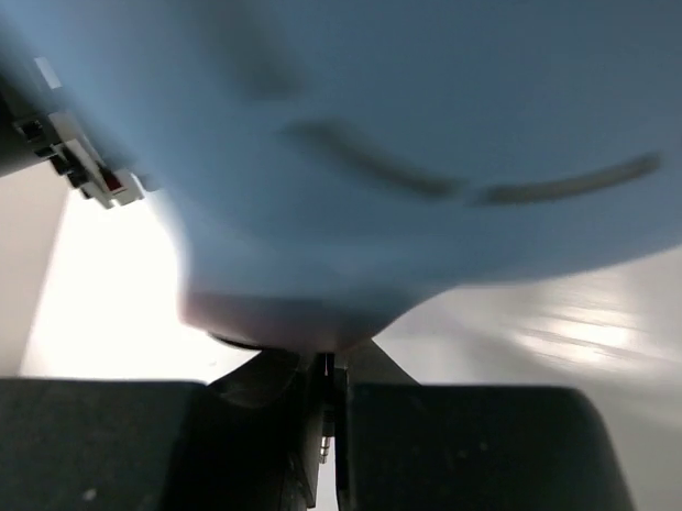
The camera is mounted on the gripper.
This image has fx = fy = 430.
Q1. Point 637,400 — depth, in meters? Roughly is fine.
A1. 0.13 m

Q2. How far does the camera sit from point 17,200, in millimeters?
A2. 686 mm

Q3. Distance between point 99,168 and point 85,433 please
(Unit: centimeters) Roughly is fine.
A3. 14 cm

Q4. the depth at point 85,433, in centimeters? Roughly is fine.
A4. 3 cm

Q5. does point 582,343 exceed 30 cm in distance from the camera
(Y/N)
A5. N

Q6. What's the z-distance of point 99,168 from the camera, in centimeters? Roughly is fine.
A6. 15 cm

